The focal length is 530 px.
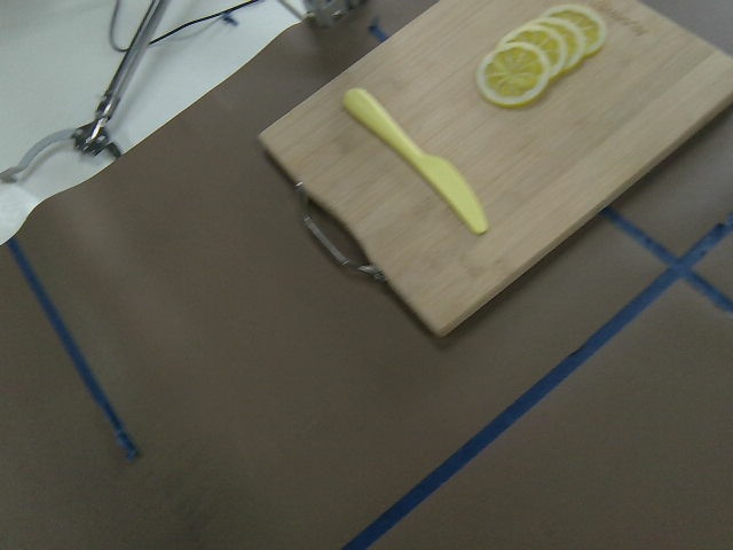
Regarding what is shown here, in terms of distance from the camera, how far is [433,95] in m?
0.44

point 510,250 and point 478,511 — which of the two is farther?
point 510,250

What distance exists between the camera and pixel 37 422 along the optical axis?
1.377 feet

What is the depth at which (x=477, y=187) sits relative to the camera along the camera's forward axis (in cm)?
40.4

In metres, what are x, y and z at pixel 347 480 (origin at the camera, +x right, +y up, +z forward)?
(-0.013, -0.138, 0.364)

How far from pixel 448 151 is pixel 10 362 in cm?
40.0

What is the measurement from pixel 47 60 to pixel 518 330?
68.4cm

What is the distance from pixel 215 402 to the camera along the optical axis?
0.40m

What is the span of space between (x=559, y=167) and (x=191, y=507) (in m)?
0.36

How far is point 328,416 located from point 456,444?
0.09 metres

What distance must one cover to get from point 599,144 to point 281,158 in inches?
10.08

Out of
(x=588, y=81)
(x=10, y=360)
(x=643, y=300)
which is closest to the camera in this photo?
(x=643, y=300)

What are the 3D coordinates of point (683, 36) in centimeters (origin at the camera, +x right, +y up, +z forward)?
(24.9, 19.0, 41.6)

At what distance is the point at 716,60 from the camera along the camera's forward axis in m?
0.41

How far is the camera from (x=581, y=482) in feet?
1.11

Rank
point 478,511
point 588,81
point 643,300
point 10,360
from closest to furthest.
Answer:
point 478,511 → point 643,300 → point 588,81 → point 10,360

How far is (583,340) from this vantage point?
36.8cm

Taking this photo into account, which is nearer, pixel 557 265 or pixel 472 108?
pixel 557 265

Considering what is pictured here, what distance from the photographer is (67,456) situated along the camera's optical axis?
0.41 meters

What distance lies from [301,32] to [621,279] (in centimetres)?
36.7

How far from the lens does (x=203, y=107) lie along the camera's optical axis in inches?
19.88

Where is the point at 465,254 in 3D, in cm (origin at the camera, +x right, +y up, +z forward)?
(7.2, 1.7, 38.8)

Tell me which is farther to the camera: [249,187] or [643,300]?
[249,187]
